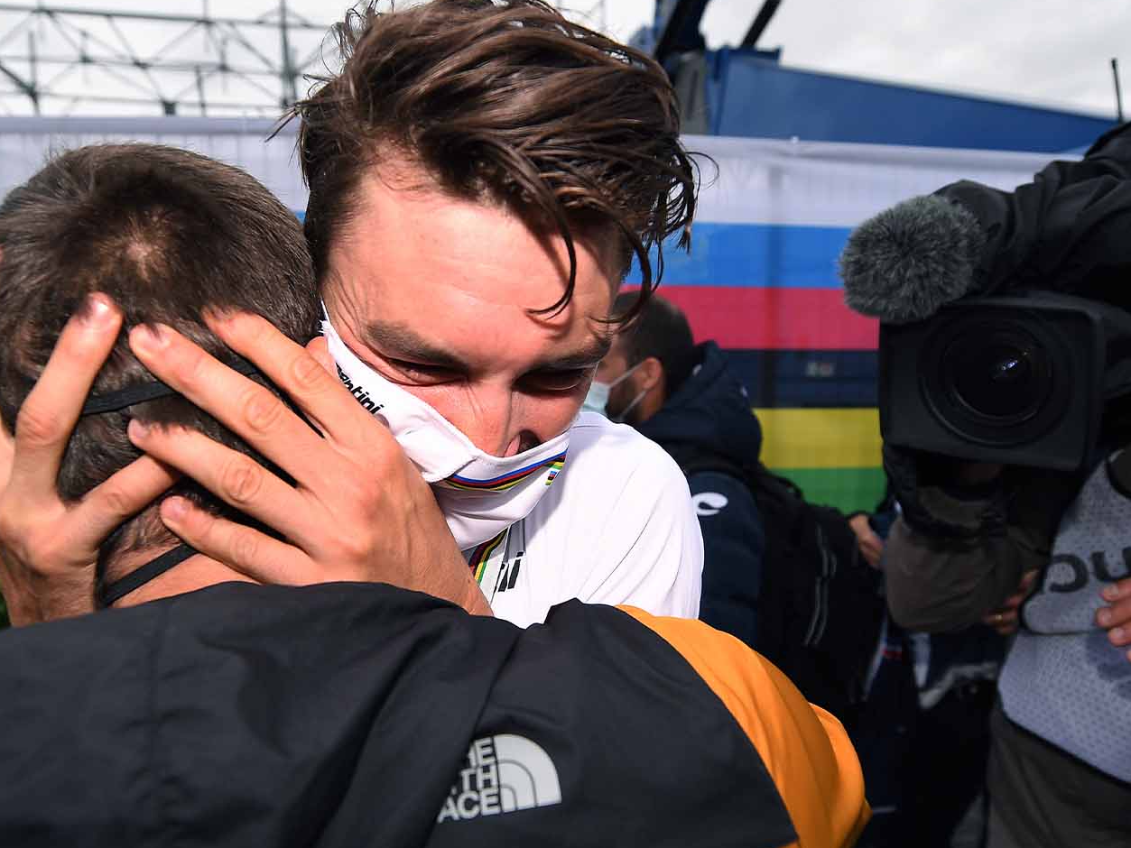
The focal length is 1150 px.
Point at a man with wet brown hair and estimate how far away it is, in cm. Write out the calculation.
Pixel: (466, 319)
Endpoints: (385, 575), (545, 6)
Size in pixels = √((545 - 385)² + (575 - 6)²) = 591 px
True size ≈ 28.4 cm
Depth = focal length · true size / size in pixels = 1150 · 28.4 / 591 = 55.3 cm
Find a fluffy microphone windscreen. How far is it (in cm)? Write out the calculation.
Pixel: (910, 260)
Endpoints: (846, 297), (975, 222)
Size in pixels = √((975 - 846)² + (297 - 222)²) = 149 px
True size ≈ 10.2 cm
Depth = focal length · true size / size in pixels = 1150 · 10.2 / 149 = 78.7 cm
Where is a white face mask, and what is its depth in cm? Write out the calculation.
Pixel: (453, 454)
Endpoints: (326, 341), (527, 512)
Size in pixels = √((527 - 326)² + (512 - 341)²) = 264 px
True size ≈ 13.2 cm
Depth = focal length · true size / size in pixels = 1150 · 13.2 / 264 = 57.5 cm
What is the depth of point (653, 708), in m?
0.363
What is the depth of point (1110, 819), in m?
0.875
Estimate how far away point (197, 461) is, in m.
0.429
